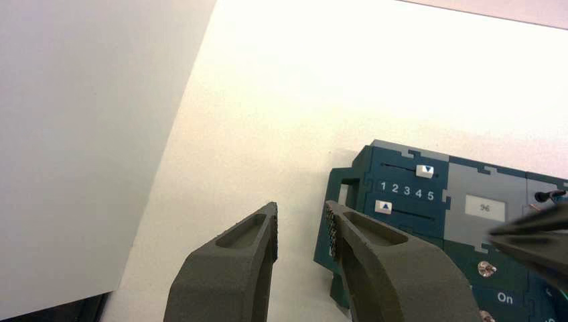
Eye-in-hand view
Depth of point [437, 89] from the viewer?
Approx. 50.5 cm
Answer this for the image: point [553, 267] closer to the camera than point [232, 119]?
Yes
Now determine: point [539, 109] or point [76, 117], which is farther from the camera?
Point [539, 109]
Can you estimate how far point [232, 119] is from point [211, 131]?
Approx. 4.0 cm
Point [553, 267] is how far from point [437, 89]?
Approx. 39.6 cm
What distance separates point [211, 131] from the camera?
Approx. 48.3 cm
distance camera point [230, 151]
Approx. 47.2 cm
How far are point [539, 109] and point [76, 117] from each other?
Approx. 67.8 cm
